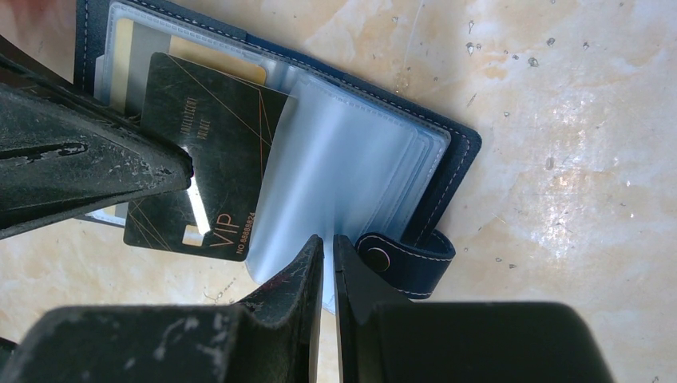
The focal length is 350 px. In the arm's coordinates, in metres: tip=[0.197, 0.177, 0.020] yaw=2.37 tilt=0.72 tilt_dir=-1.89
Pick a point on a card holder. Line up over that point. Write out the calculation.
Card holder: at (421, 250)
Spot straight below the gripper: (329, 241)
Gap right in the picture ≈ 0.040 m
Gap up in the picture ≈ 0.006 m (measured in the arm's xy plane; from this camera angle, the point appears below the landing spot)
Picture right, in the arm's axes = (cos(yaw), sin(yaw)) = (cos(2.37), sin(2.37)) = (-0.717, 0.697)
Picture up, in the arm's axes = (-sin(yaw), cos(yaw)) = (-0.697, -0.717)
Move = gap right × picture right + gap up × picture up = 0.040 × (-0.717, 0.697) + 0.006 × (-0.697, -0.717) = (-0.033, 0.024) m
Target = tip + move = (0.197, 0.177) + (-0.033, 0.024) = (0.164, 0.201) m
Distance to move = √((-0.033)² + 0.024²) = 0.041 m
Lined up already (within 0.02 m)? 0.041 ≥ 0.02, so no
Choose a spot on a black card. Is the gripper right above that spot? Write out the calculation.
Black card: at (210, 111)
Spot straight below the gripper: (329, 241)
Gap right in the picture ≈ -0.040 m
Gap up in the picture ≈ 0.054 m
Picture right, in the arm's axes = (cos(yaw), sin(yaw)) = (cos(2.37), sin(2.37)) = (-0.717, 0.697)
Picture up, in the arm's axes = (-sin(yaw), cos(yaw)) = (-0.697, -0.717)
Move = gap right × picture right + gap up × picture up = -0.040 × (-0.717, 0.697) + 0.054 × (-0.697, -0.717) = (-0.009, -0.067) m
Target = tip + move = (0.197, 0.177) + (-0.009, -0.067) = (0.188, 0.110) m
Distance to move = √((-0.009)² + (-0.067)²) = 0.068 m
Lined up (within 0.02 m)? 0.068 ≥ 0.02, so no
